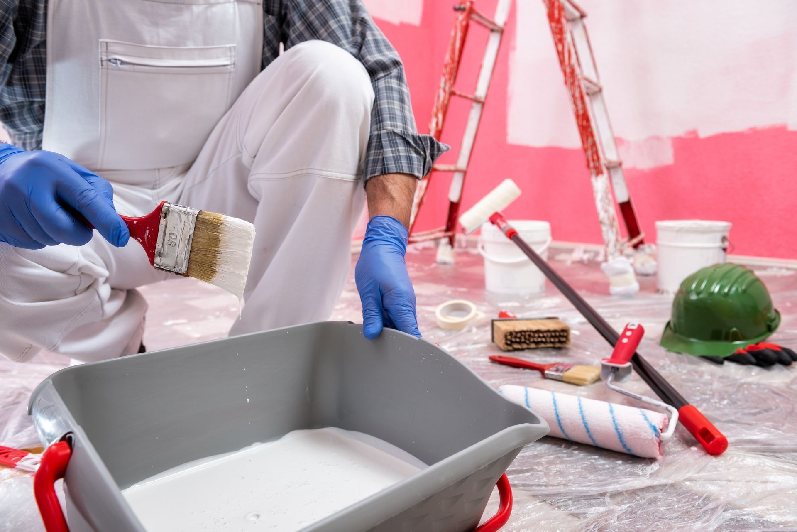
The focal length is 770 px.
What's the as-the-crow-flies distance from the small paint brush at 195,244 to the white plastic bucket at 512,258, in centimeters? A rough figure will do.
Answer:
approx. 137 cm
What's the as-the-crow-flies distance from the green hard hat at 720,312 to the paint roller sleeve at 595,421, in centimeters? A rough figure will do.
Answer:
approx. 57 cm
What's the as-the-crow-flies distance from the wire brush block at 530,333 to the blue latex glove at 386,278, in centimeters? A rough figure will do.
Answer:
approx. 57 cm
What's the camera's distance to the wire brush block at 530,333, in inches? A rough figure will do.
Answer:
approx. 62 in
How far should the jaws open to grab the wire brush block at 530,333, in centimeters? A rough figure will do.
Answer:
approx. 6 cm
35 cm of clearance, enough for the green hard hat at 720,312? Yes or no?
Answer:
yes
